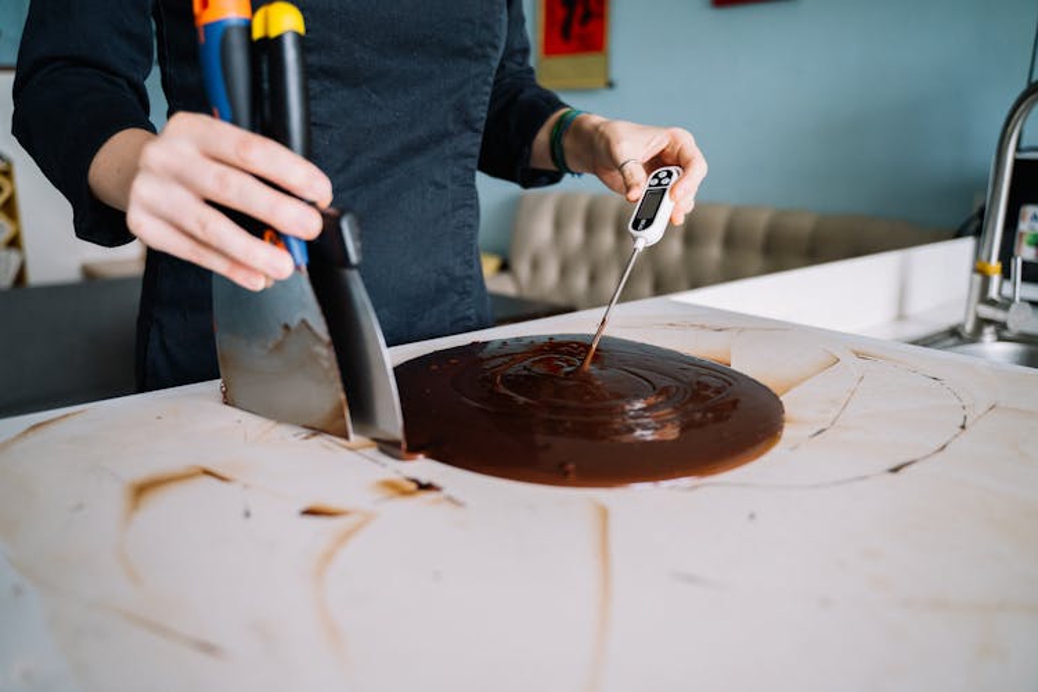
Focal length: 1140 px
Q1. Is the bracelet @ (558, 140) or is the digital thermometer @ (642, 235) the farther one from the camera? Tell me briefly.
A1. The bracelet, it's more distant.

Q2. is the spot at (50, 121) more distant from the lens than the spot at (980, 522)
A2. yes

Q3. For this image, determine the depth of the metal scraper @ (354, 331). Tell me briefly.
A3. Approximately 89.6 centimetres.

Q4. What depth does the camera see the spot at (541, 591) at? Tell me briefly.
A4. About 74.4 centimetres.

